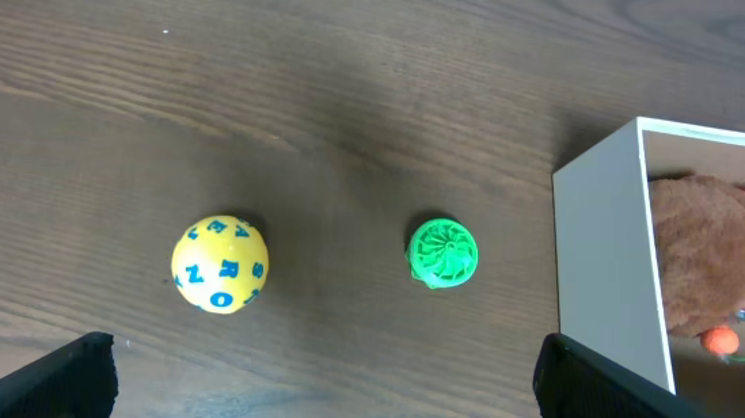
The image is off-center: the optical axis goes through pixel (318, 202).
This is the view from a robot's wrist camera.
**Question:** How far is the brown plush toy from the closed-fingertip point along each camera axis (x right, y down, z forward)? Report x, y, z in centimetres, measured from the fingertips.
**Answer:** [26.2, -3.0, 20.4]

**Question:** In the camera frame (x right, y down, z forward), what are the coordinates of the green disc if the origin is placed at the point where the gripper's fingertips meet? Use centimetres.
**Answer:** [9.1, 0.4, 23.0]

